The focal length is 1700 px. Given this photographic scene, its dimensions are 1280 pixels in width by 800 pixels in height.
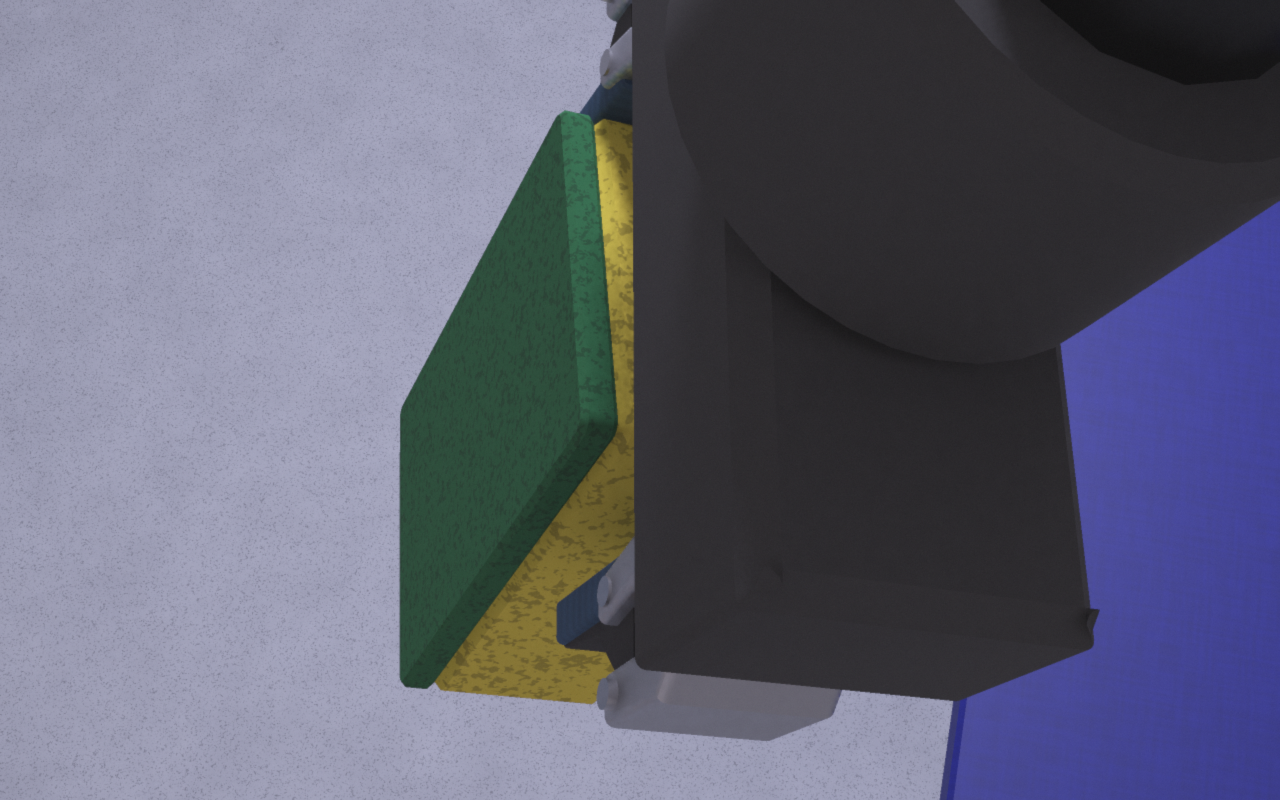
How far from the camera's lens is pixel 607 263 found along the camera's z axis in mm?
269

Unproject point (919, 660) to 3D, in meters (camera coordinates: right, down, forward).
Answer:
(0.034, 0.031, 0.205)

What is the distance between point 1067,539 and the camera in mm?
201

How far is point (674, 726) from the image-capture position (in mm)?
241

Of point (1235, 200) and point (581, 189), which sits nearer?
point (1235, 200)

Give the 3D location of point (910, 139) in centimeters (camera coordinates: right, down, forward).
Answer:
(2.7, -2.6, 16.9)

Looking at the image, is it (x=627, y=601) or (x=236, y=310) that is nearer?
(x=627, y=601)

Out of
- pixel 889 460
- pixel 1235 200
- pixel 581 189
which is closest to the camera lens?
pixel 1235 200

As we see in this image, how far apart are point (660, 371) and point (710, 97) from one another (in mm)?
40

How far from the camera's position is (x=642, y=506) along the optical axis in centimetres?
21.4

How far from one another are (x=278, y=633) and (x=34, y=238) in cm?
50.4

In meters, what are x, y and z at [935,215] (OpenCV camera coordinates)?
(0.030, -0.019, 0.175)

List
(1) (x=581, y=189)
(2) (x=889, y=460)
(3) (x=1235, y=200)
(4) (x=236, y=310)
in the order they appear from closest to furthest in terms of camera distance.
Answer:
(3) (x=1235, y=200) → (2) (x=889, y=460) → (1) (x=581, y=189) → (4) (x=236, y=310)

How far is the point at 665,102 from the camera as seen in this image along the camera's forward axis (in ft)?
0.748

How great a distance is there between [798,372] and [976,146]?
0.039 metres

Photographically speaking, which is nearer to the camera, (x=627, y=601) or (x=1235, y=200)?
(x=1235, y=200)

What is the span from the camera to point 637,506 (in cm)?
21.5

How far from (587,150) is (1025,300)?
11.1cm

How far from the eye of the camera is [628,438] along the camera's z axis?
0.253 m

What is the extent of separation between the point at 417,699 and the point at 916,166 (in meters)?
1.255

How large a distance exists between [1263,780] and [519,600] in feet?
1.142

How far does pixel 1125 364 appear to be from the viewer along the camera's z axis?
63.5cm

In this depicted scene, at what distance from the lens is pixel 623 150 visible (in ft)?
0.926
